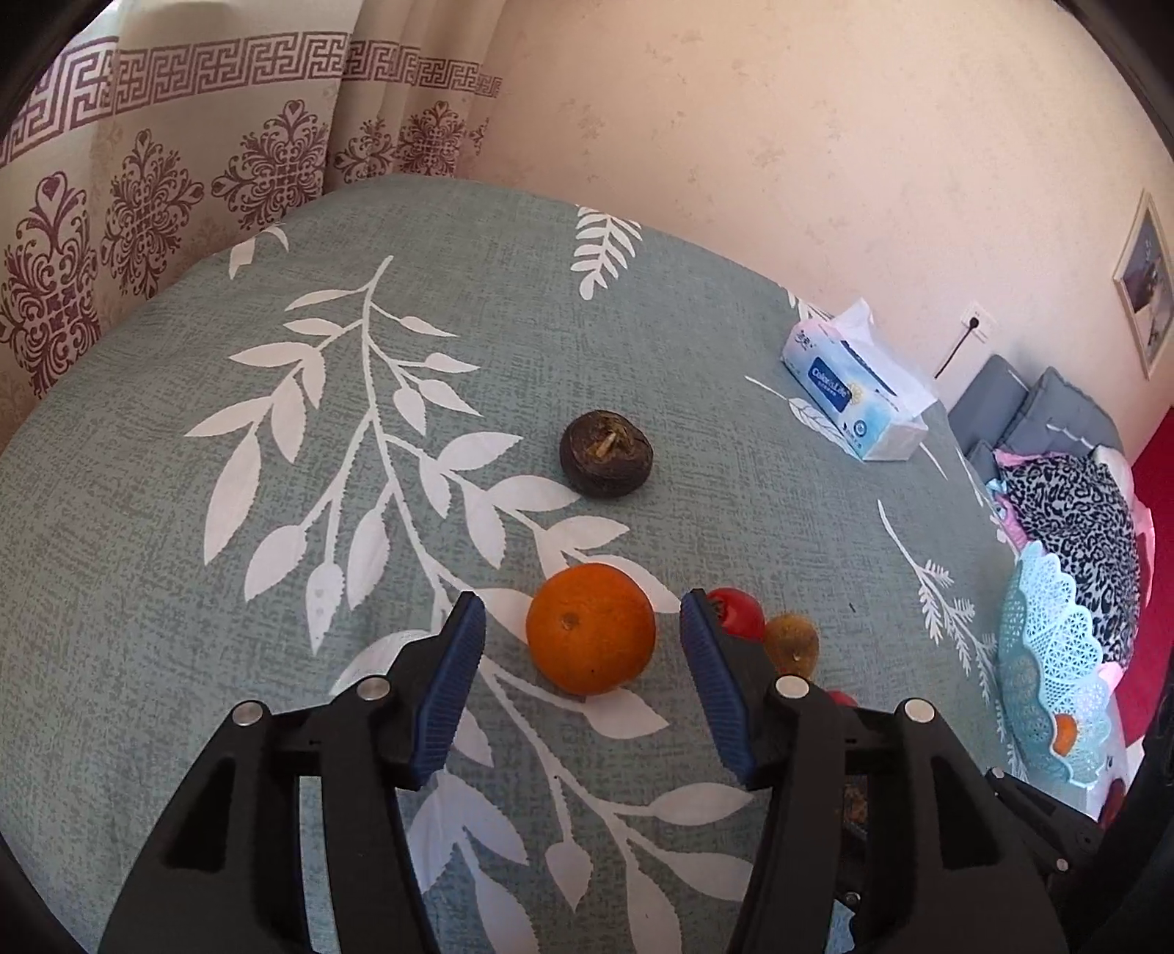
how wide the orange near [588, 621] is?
0.037 meters
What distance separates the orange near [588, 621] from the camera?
0.118 meters
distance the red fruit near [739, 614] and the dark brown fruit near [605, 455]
0.081 meters
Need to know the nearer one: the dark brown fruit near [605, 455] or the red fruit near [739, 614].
the red fruit
